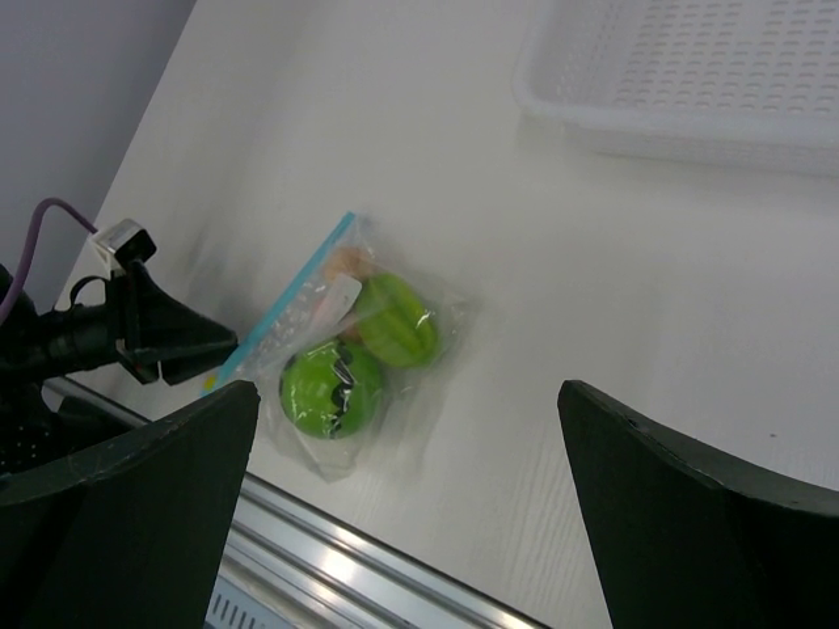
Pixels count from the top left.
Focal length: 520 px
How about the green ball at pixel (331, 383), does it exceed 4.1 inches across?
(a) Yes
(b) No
(b)

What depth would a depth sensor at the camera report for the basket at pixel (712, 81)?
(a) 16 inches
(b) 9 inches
(a)

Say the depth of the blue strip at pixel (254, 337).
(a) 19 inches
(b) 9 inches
(a)

